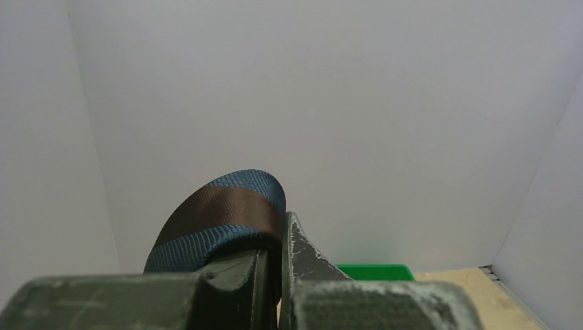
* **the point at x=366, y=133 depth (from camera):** 716 millimetres
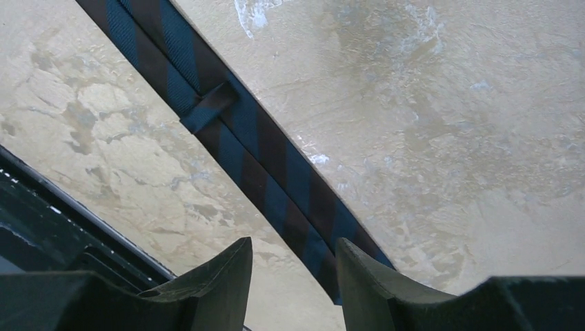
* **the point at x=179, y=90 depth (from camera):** 218 millimetres
